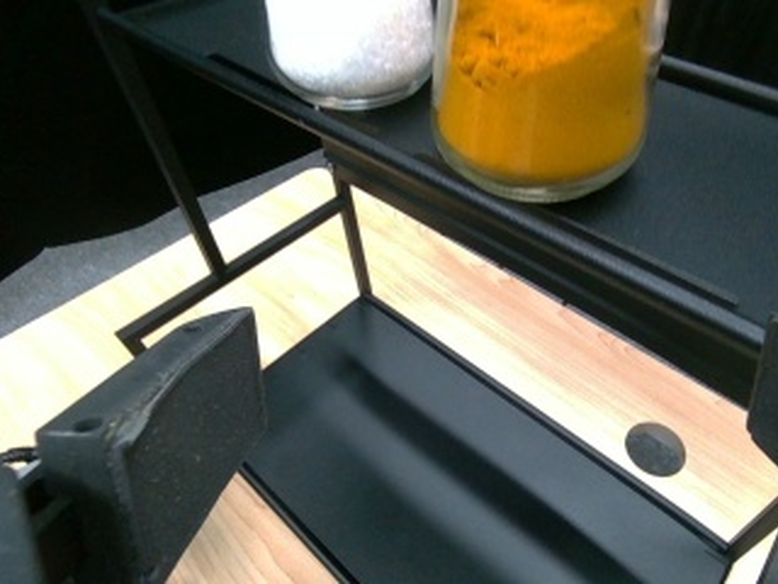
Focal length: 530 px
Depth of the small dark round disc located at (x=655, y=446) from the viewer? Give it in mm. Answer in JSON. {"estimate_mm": 418}
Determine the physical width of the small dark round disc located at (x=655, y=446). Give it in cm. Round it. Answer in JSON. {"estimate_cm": 5}
